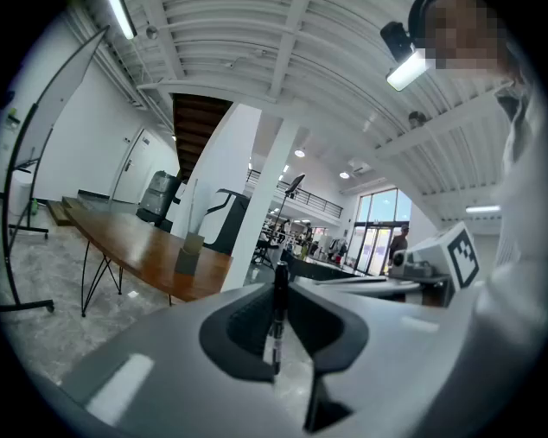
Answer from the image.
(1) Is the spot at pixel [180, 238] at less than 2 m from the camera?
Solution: yes
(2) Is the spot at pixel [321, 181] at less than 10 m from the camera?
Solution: yes
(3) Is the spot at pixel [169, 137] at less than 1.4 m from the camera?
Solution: no
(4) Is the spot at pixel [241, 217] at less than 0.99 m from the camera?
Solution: no
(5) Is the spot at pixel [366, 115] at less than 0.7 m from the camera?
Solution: no
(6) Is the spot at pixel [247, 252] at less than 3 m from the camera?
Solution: yes
